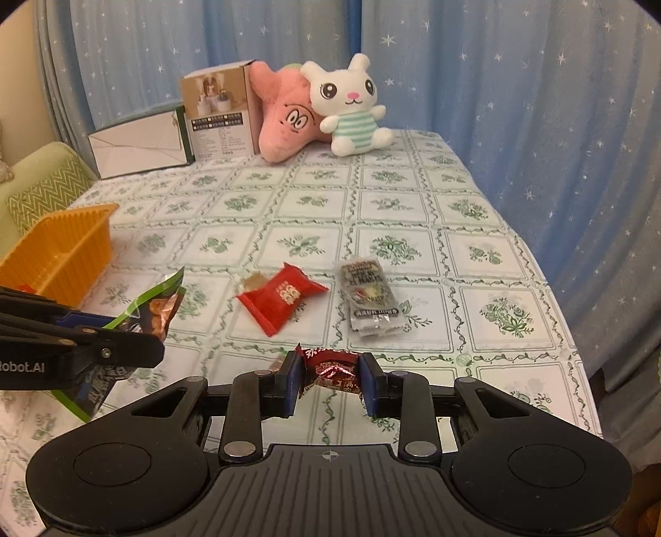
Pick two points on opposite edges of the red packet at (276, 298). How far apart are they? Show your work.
Actual size: about 5.8 cm
Endpoints: (253, 317), (306, 276)
Size in the image = sqrt((306 - 253)^2 + (317 - 276)^2) = 67 px
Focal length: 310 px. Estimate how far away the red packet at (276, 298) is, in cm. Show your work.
Distance = focal length * actual size / size in the image = 310 * 5.8 / 67 = 26.8 cm
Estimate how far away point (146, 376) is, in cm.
22.2
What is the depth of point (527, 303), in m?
0.256
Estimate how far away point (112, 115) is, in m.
0.925
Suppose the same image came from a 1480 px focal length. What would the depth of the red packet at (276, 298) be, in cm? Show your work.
Distance = focal length * actual size / size in the image = 1480 * 5.8 / 67 = 128.1 cm
